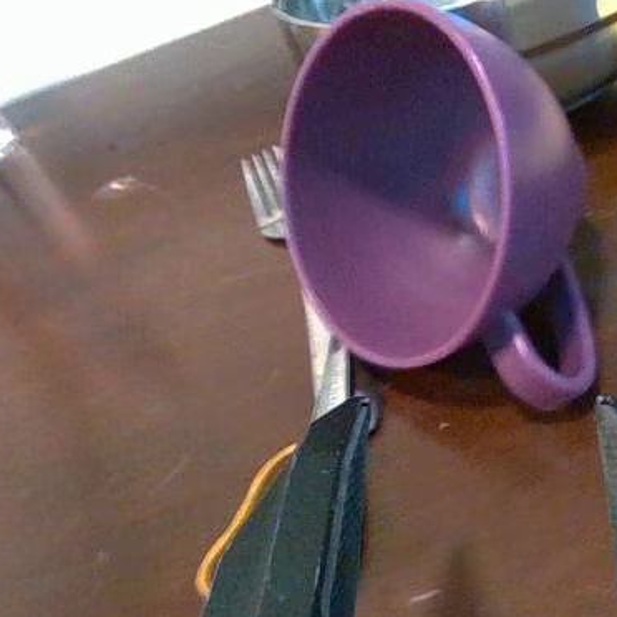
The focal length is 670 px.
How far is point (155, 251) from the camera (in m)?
0.33
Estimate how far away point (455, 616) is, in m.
0.15
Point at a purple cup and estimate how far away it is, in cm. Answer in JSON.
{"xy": [437, 173], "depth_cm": 22.8}
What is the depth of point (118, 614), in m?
0.18
